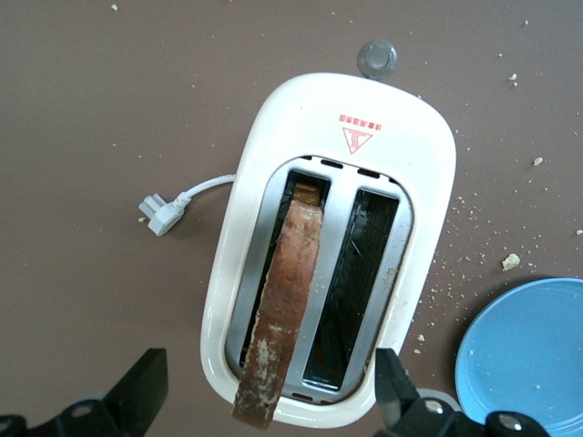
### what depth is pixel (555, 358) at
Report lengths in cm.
Roughly 37.4 cm from the viewpoint.

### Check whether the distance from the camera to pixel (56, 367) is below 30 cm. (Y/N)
N

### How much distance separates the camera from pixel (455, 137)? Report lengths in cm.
It's about 35.2 cm away.

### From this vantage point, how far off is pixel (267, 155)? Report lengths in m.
The camera is 0.201 m from pixel (267, 155).

